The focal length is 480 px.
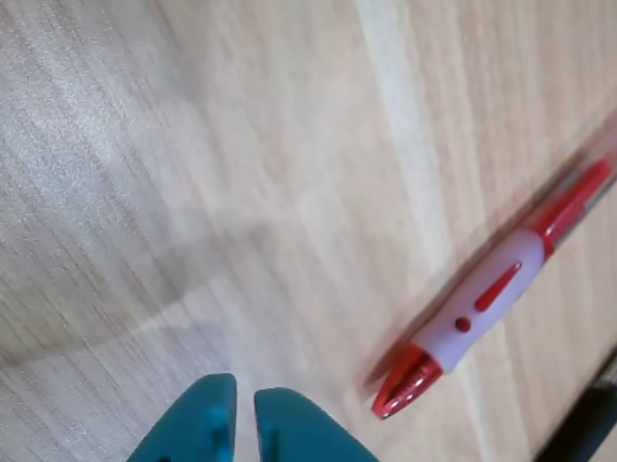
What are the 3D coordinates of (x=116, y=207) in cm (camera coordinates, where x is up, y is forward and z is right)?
(0.7, 12.5, -5.1)

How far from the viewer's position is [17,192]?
0.111m

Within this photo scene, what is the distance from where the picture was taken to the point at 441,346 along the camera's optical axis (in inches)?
7.29

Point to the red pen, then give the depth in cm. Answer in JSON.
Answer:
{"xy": [532, 249], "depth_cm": 19.9}

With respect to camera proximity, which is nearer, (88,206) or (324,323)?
(88,206)

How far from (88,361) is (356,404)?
0.108 meters

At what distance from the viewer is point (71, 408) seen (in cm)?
13.0

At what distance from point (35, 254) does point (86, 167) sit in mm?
26

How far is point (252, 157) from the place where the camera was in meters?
0.142

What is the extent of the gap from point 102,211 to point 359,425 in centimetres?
13.5

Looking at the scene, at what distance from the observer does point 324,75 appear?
149mm

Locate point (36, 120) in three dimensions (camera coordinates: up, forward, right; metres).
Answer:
(0.027, 0.111, -0.065)

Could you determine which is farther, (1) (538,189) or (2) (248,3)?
(1) (538,189)

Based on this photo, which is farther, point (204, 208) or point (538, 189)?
point (538, 189)

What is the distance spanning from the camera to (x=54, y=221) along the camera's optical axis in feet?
0.384

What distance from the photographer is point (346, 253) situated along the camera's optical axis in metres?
0.169

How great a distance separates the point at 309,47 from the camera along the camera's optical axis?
144mm
